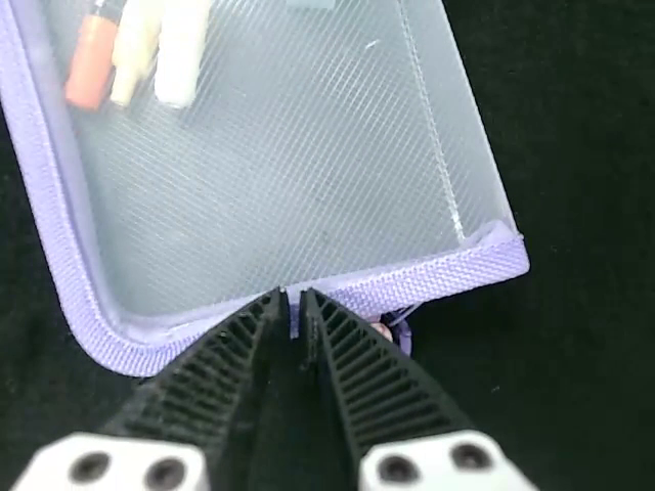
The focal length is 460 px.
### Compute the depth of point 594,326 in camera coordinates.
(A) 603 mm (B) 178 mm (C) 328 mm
B

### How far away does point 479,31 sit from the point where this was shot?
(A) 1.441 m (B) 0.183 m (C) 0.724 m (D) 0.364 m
B

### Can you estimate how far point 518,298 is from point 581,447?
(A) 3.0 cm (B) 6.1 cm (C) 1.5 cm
B

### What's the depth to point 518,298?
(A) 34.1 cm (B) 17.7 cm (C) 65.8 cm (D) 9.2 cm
B

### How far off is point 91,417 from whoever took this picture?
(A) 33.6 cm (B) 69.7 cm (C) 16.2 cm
C

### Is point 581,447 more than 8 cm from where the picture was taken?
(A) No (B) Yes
B

